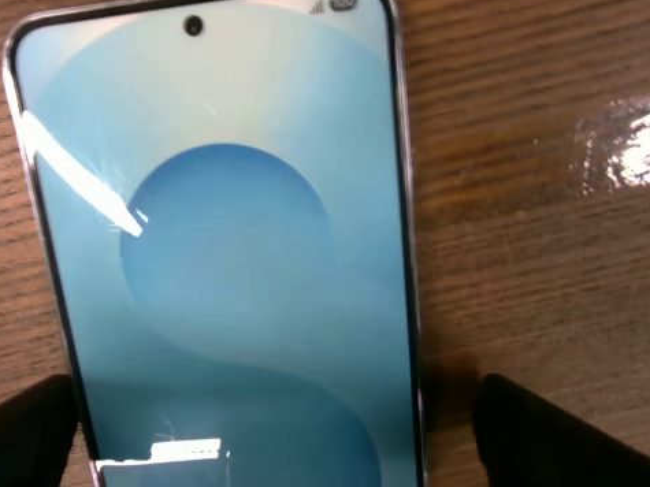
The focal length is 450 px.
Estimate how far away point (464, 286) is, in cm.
9.4
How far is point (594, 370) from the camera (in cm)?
9.7
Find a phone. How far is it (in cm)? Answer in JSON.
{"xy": [211, 106], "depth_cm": 8.2}
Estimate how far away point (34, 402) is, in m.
0.079
